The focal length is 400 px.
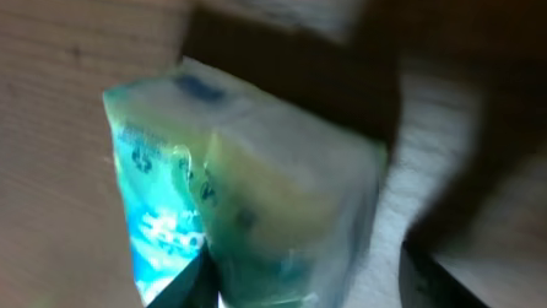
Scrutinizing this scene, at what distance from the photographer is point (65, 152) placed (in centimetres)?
13.5

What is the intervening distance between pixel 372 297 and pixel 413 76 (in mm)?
65

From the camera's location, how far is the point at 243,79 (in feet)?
0.286

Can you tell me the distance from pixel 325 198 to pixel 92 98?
2.97 inches

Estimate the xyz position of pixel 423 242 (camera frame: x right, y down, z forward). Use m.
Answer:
(0.035, 0.020, 0.090)

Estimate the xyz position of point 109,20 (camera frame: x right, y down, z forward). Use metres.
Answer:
(-0.039, -0.032, 0.095)

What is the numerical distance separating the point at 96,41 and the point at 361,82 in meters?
0.068

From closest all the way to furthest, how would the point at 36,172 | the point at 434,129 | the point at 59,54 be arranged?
the point at 434,129 < the point at 59,54 < the point at 36,172

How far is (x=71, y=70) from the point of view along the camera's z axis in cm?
11.1

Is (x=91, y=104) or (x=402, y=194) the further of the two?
(x=91, y=104)

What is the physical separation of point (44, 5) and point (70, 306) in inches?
6.52

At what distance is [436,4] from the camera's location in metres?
0.062

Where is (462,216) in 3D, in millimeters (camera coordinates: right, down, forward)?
(40, 13, 82)

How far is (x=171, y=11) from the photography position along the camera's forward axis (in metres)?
0.086

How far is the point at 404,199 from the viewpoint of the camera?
0.281 ft

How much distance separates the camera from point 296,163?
7.6 cm

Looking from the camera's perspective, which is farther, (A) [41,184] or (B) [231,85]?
(A) [41,184]

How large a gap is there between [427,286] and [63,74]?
0.351ft

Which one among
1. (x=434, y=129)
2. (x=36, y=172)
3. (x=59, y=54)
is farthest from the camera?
(x=36, y=172)

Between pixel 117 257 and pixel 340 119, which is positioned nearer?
pixel 340 119

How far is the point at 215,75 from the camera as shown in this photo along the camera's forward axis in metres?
0.089

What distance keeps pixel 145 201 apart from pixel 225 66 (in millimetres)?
35

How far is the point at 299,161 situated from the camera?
0.076 metres
